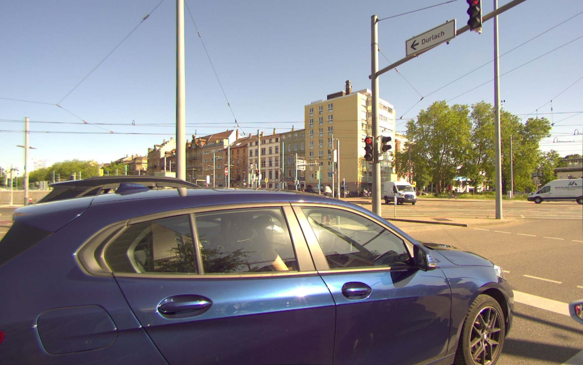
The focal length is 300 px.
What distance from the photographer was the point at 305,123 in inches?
3061

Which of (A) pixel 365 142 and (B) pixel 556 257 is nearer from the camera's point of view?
(B) pixel 556 257

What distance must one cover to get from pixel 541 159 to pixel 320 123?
1893 inches

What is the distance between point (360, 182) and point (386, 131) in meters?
17.1

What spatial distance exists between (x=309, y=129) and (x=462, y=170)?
3610 cm

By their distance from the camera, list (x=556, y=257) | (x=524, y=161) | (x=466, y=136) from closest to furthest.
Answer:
(x=556, y=257) < (x=524, y=161) < (x=466, y=136)

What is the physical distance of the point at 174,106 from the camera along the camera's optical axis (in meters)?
8.56

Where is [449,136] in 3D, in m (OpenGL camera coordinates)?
(30.19, 9.05, -57.84)

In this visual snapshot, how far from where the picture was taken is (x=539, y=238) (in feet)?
29.0

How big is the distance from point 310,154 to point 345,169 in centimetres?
1146

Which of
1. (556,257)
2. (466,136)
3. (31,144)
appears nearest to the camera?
(556,257)

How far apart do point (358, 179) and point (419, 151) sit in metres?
14.1

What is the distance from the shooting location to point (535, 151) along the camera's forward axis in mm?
62879

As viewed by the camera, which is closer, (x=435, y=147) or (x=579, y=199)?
(x=579, y=199)

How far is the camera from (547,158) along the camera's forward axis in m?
64.2

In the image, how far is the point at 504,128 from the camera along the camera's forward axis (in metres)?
60.7

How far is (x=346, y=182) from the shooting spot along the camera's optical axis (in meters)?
69.4

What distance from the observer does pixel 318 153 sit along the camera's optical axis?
247 feet

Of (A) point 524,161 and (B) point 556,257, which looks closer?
(B) point 556,257

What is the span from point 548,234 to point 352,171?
59090 millimetres

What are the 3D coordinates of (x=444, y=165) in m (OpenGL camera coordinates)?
(31.38, 3.78, -62.36)

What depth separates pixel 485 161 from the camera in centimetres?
6185

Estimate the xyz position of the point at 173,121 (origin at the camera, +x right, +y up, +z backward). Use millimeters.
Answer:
(-3406, 1717, -8475)
